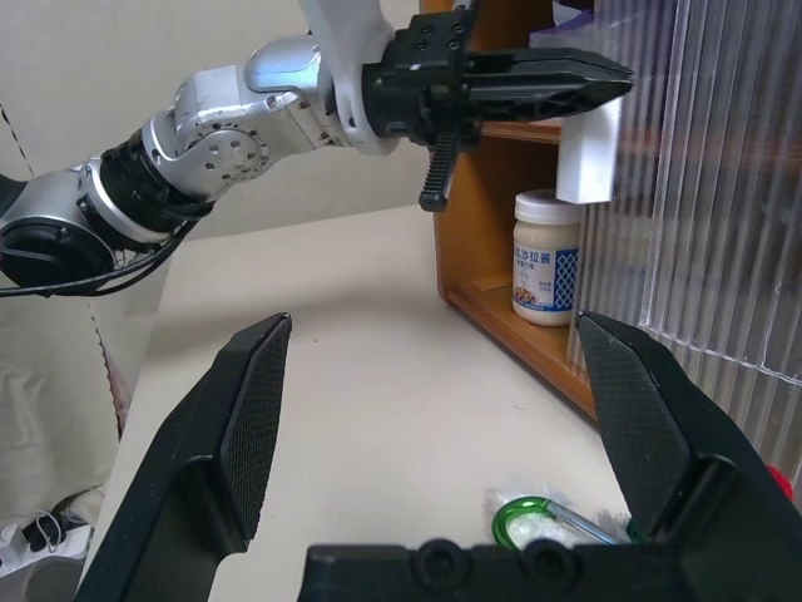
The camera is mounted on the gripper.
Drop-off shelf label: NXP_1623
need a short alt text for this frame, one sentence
A robot arm reaches toward an open wooden cabinet holding a jar, seen from between the black jaws of another gripper.
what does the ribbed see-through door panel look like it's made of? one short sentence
It looks like clear ribbed plastic.
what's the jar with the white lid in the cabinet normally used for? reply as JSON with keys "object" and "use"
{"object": "jar", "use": "storing a food sauce or dressing"}
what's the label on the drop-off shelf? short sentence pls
The drop-off shelf label is NXP_1623.
Tell me how long the white handle near (589, 153) is, end to end. Give it in millimeters. Just the number.
41
Width of the white handle near (589, 153) please. Give it in millimeters. Just the number.
26
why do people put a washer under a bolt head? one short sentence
A washer spreads the clamping load and protects the surface under the bolt head.
